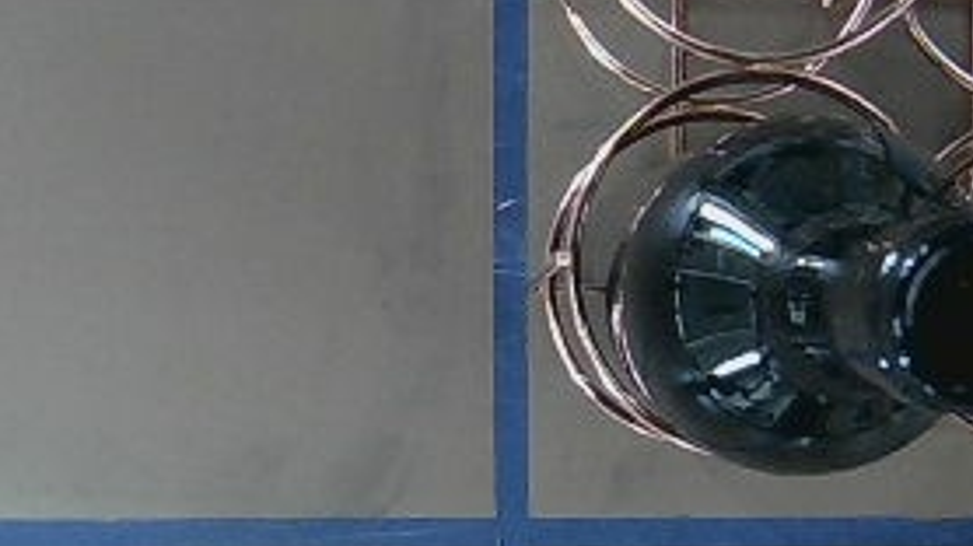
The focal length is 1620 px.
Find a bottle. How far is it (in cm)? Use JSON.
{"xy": [813, 302], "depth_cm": 27.7}
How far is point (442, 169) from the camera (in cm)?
47.2
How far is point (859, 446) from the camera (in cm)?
31.7
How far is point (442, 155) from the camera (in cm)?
47.2
